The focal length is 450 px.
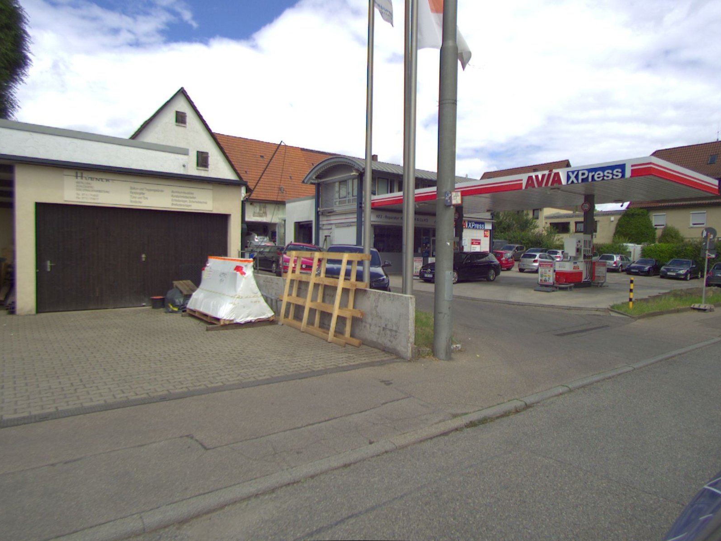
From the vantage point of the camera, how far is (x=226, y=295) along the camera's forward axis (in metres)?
9.01

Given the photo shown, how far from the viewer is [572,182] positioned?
54.5 ft

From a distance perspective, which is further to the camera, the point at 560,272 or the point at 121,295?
the point at 560,272

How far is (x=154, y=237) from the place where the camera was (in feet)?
38.8

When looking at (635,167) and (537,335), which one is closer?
(537,335)

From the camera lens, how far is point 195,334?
807 centimetres

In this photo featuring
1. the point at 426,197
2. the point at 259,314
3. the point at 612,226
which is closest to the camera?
the point at 259,314

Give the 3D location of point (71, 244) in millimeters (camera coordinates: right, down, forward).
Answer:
(-6890, -598, 10630)

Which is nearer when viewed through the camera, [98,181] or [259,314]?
[259,314]

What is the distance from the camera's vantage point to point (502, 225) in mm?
49884

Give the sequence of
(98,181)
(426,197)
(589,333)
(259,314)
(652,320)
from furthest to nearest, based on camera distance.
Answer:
(426,197) → (652,320) → (98,181) → (589,333) → (259,314)

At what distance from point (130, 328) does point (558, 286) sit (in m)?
15.5

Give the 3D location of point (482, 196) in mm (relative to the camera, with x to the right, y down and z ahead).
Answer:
(5824, -3386, 21362)

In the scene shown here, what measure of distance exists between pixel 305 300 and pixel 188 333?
7.35 ft

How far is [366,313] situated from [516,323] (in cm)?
456

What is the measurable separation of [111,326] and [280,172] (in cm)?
3500

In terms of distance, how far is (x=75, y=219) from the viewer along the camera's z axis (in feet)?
35.1

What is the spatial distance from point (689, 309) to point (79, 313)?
680 inches

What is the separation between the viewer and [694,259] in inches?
1323

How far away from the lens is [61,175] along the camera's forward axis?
10.3 metres

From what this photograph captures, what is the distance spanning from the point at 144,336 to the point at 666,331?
10880 millimetres

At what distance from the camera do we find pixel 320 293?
28.4ft

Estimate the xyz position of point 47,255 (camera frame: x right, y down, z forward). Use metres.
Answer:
(-7.27, -0.33, 10.36)
